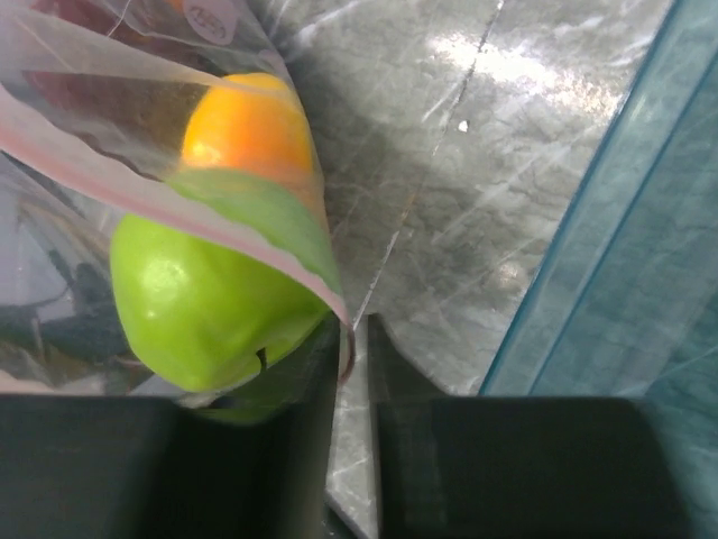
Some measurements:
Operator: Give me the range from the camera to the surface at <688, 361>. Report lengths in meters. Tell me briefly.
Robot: The camera is separated from the surface at <688, 361> by 0.172m.
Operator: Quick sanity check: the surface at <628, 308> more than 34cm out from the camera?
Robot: No
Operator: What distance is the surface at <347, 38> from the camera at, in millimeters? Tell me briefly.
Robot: Measured from the camera, the surface at <347, 38> is 248mm away.
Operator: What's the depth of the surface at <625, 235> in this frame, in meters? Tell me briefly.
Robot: Along the camera's viewing axis, the surface at <625, 235> is 0.180m out.
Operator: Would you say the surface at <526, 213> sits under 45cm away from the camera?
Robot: Yes
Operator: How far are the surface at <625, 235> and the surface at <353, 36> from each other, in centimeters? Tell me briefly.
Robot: As the crow flies, the surface at <625, 235> to the surface at <353, 36> is 17.5cm.
